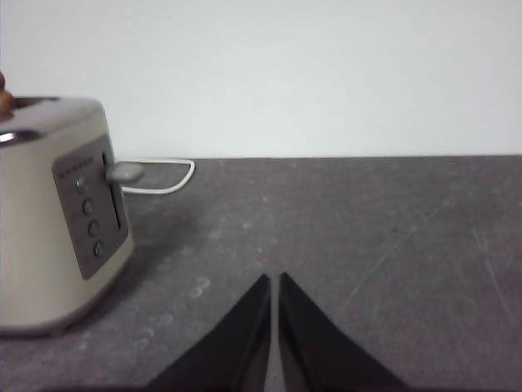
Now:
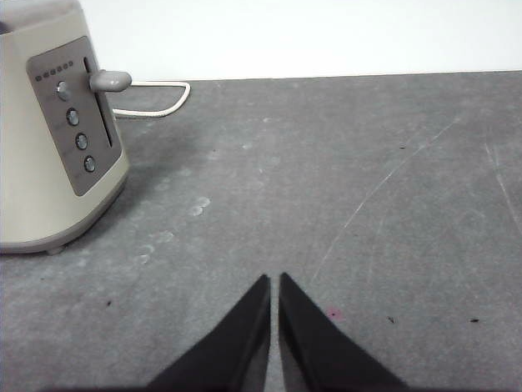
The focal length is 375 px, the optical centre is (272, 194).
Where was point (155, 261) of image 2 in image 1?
[154, 346]
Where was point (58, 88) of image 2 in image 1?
[78, 183]
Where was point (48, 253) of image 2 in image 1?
[51, 335]
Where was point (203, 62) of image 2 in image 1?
[208, 143]
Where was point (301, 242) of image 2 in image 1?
hidden
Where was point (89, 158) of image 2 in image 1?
[98, 243]
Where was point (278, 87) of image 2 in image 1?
[278, 166]
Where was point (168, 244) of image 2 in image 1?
[168, 328]
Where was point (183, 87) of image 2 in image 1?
[188, 166]
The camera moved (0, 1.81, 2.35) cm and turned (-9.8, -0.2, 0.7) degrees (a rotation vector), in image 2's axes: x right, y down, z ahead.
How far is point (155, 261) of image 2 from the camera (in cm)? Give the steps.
In image 1: (154, 346)
Lens distortion: small
With the camera's turn undone = (154, 346) rotated by (9.8, 0.2, -0.7) degrees = (163, 277)
Shift in y = 277 - 261 = 16 px
Pixels from centre = 277 - 194 = 83 px
Depth = (focal length · move down - pixels from centre · move ahead) / shift = (375 · 1.81 - 83 · 2.35) / 16 = (678.75 - 195.05) / 16 = 483.7 / 16 = 30.2 cm
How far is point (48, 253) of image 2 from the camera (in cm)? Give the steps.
In image 1: (51, 335)
Lens distortion: small
With the camera's turn undone = (51, 335) rotated by (9.8, 0.2, -0.7) degrees = (64, 268)
Shift in x = 64 - 48 = 16 px
Pixels from centre = 64 - 272 = -208 px
Depth = (focal length · move right - pixels from centre · move ahead) / shift = (375 · 0 - (-208) · 2.35) / 16 = (0 - (-488.8)) / 16 = 488.8 / 16 = 30.6 cm
